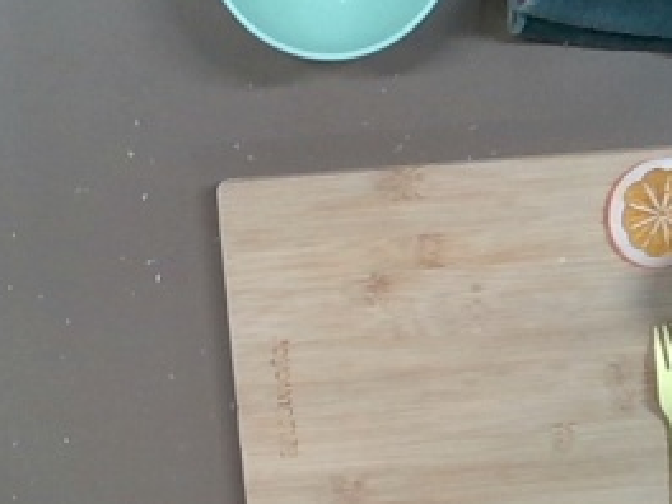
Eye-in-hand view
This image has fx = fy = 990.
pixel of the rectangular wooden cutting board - (505, 360)
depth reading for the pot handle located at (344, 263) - Not in frame
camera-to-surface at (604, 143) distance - 540 mm
